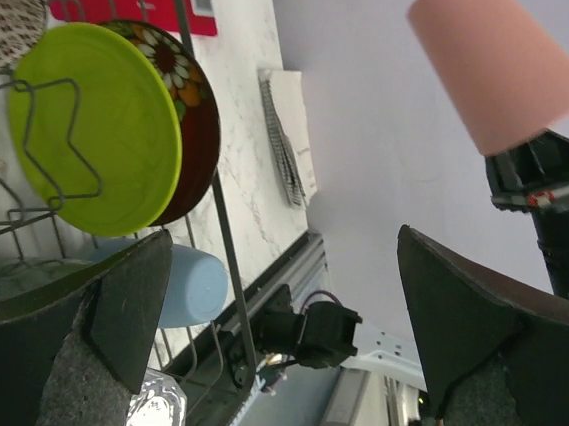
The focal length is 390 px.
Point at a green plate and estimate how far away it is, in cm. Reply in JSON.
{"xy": [127, 127], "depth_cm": 26.8}
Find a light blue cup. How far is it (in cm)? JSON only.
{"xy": [198, 282], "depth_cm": 29.4}
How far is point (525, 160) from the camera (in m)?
0.327
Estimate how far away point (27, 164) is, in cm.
30.1
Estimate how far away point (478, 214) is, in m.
0.737
